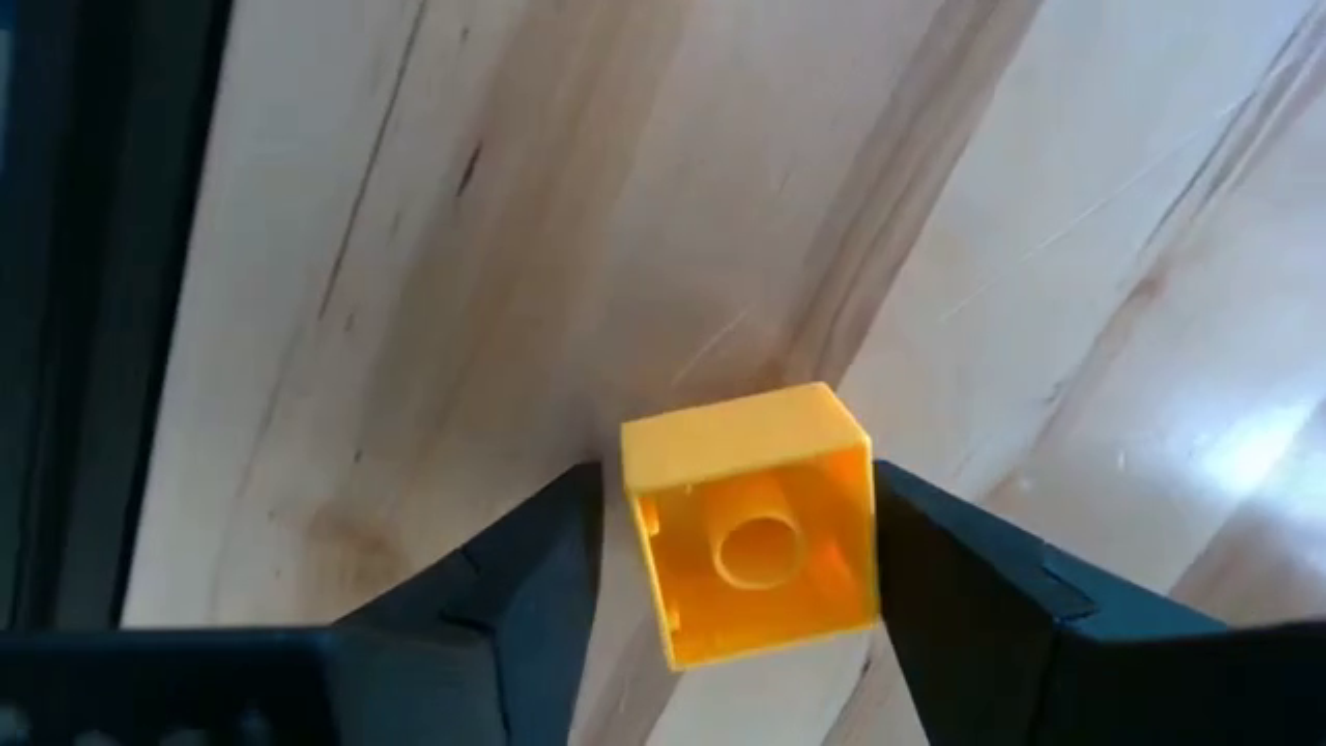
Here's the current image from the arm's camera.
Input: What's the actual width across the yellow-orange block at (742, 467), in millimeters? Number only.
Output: 31
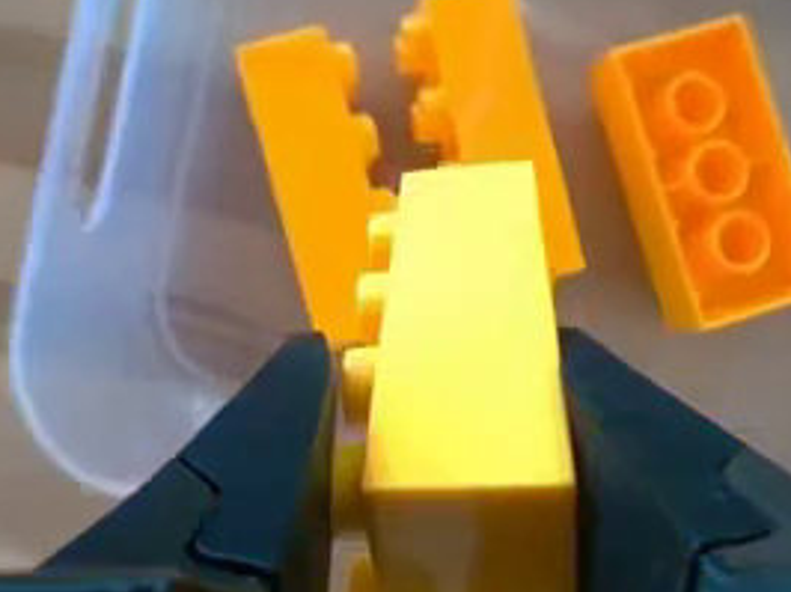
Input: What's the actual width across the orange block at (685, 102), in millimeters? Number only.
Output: 36
